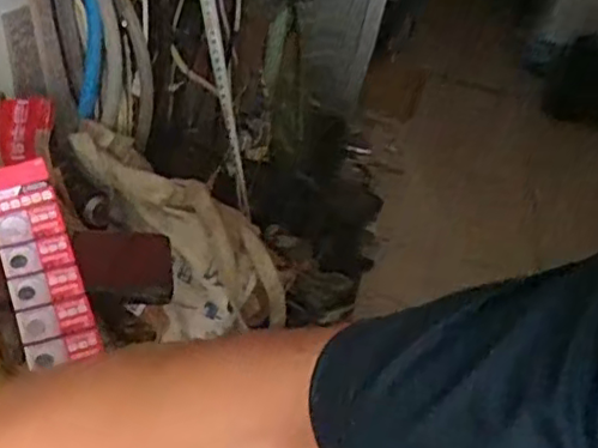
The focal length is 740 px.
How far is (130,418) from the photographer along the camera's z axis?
0.983 ft

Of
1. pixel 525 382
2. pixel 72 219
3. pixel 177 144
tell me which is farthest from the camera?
pixel 177 144

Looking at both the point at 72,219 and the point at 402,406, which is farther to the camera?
the point at 72,219

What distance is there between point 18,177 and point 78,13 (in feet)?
1.32

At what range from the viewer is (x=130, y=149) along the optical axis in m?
0.87

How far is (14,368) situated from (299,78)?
3.872 ft

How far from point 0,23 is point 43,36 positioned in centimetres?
5.2

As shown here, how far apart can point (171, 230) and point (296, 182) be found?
2.155 feet

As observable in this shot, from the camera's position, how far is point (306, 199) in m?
1.45

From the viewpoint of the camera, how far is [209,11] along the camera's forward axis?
83.7 cm

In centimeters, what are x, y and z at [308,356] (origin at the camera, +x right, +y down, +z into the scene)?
(0.4, 5.6, 31.2)

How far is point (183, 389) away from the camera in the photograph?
0.30 m

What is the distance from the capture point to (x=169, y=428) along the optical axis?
0.989 feet

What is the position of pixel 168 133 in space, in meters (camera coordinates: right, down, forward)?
(-0.210, -0.144, 1.180)

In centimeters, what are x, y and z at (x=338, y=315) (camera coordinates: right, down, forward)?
(6.4, 15.5, 125.7)

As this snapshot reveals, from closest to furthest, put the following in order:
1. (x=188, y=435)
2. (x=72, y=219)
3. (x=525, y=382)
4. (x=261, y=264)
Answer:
(x=525, y=382) → (x=188, y=435) → (x=72, y=219) → (x=261, y=264)

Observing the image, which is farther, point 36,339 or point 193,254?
point 193,254

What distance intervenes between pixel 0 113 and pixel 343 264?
107.5 cm

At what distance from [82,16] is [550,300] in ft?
2.47

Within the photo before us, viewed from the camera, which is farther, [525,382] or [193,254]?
[193,254]

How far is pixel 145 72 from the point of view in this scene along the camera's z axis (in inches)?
38.30

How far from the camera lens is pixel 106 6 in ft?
2.92

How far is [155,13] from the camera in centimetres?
96.8
